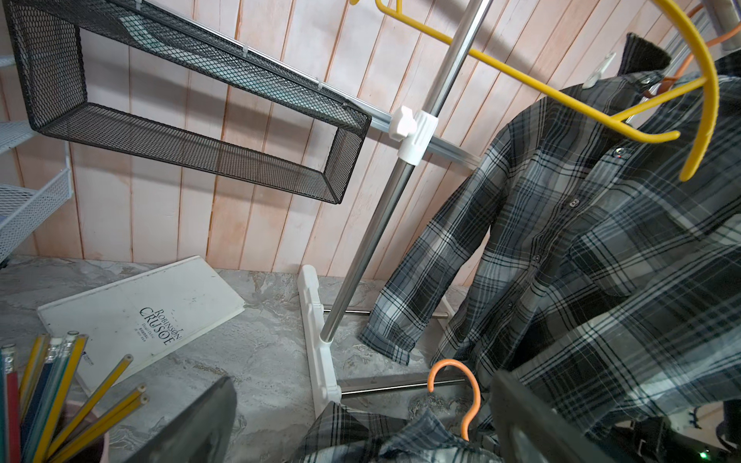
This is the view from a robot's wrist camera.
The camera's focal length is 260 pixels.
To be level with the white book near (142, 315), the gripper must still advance 0.24 meters.
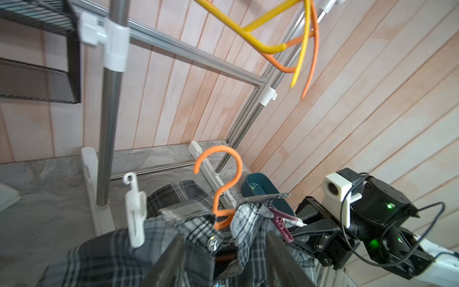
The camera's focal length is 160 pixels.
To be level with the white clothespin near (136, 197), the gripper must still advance 0.08 meters.
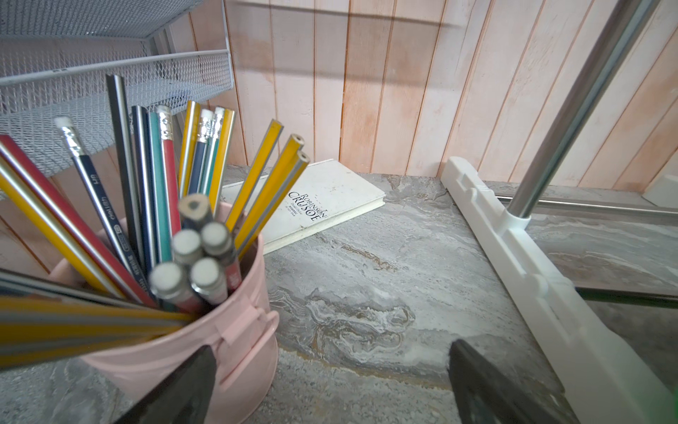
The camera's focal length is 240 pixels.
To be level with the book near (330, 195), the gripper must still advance 0.27 meters.
